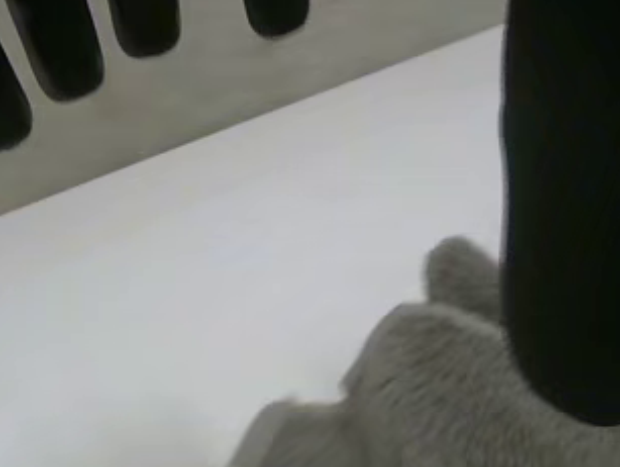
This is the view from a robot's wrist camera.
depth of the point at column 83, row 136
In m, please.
About 0.724 m from the camera.
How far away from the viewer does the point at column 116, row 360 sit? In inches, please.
Approximately 16.7 in.
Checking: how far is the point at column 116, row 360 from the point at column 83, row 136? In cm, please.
Around 35.3 cm.
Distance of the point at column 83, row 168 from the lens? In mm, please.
Close to 732 mm.
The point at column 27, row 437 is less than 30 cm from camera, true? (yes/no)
No
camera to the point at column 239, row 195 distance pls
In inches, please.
23.7 in, roughly.
